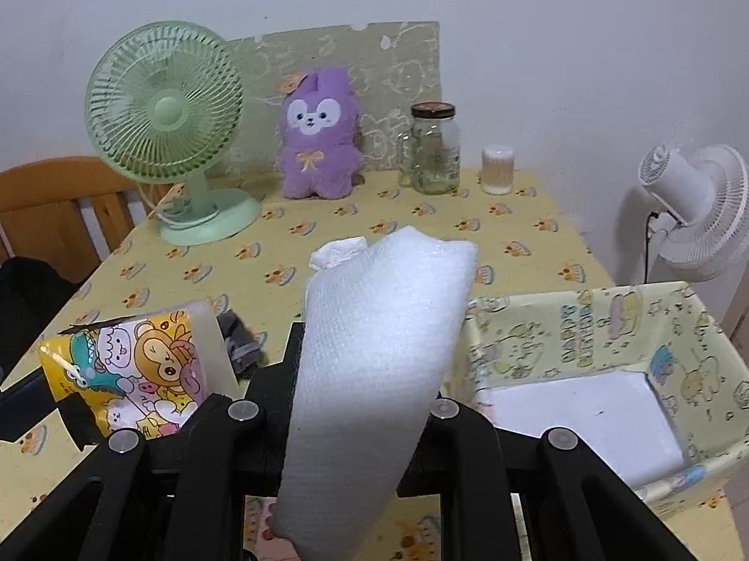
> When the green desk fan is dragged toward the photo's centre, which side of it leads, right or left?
Right.
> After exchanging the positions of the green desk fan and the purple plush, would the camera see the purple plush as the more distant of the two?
No.
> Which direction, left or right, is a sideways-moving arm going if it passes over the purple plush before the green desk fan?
Left.
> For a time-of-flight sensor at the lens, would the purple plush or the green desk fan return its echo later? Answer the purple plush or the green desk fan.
The purple plush.
